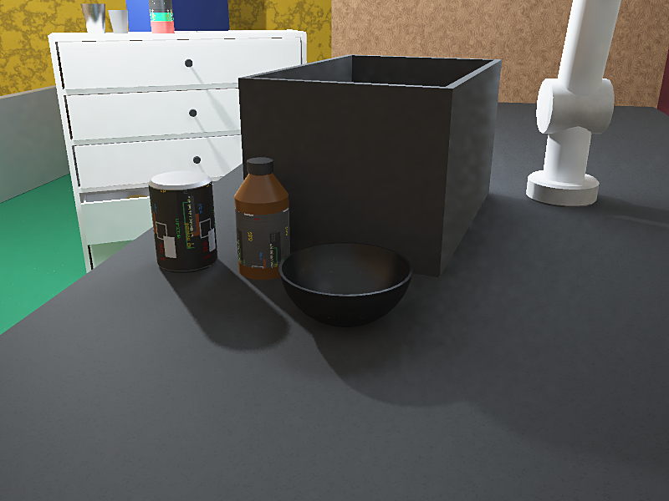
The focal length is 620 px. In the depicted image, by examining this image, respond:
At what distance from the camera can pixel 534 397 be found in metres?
0.515

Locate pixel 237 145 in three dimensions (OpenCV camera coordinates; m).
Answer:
(-0.360, -0.388, 2.286)

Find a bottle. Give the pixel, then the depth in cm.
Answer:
(262, 221), 70.3 cm

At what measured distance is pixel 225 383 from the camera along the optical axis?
532 millimetres

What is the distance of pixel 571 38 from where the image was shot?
35.80 inches

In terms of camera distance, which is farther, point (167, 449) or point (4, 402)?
point (4, 402)

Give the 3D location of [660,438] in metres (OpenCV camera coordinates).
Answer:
(0.245, 0.142, 0.466)

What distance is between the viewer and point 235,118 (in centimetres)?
224.9

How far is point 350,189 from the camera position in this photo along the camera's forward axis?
74.0cm

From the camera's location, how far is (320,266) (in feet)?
2.260

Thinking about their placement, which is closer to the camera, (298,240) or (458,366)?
(458,366)

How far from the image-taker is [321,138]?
731mm

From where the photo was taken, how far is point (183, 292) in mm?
698

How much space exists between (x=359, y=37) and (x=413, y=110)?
146.3 centimetres

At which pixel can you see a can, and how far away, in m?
(183,220), 0.720 m

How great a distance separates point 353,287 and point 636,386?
0.295 metres

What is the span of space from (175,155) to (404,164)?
167.2 centimetres

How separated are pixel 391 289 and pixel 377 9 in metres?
1.630

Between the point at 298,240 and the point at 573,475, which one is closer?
the point at 573,475
